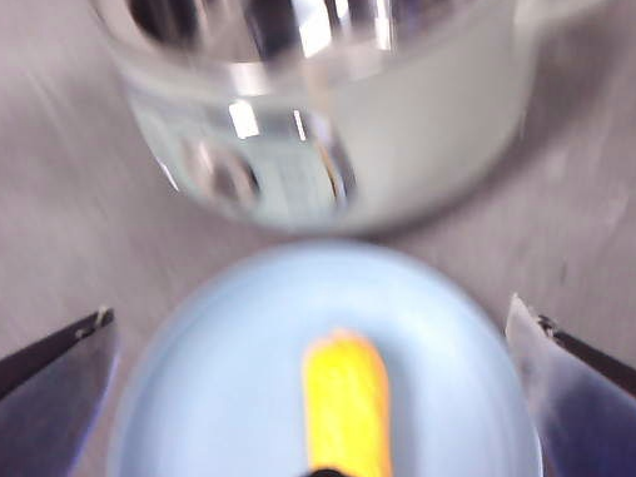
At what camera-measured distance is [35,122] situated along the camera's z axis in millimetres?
467

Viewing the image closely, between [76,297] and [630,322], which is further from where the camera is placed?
[76,297]

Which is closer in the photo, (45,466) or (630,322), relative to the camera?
(45,466)

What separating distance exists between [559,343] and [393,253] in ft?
0.75

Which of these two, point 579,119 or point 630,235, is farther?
point 579,119

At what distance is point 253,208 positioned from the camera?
29.6cm

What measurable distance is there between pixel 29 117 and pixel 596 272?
1.448 ft

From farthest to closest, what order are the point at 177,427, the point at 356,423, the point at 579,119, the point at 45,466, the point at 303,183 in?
the point at 579,119
the point at 177,427
the point at 303,183
the point at 356,423
the point at 45,466

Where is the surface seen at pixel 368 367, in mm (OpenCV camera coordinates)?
(24, 60, 266)

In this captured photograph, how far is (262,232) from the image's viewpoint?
0.36m

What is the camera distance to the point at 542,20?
0.821 ft

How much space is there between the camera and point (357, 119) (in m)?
0.25

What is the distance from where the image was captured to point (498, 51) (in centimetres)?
25.7

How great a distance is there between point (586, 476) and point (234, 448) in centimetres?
22.4

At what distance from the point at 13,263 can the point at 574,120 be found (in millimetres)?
386

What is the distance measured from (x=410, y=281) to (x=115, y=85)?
31.5 centimetres

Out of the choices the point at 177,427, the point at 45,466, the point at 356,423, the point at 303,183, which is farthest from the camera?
the point at 177,427

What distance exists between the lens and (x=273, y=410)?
0.979 ft

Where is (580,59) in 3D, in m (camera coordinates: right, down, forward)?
(0.181, -0.123, 0.386)

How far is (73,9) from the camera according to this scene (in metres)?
0.55

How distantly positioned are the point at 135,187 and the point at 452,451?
274 millimetres

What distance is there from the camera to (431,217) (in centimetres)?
34.6

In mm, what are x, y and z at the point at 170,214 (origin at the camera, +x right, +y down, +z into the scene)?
(-101, -16, 387)
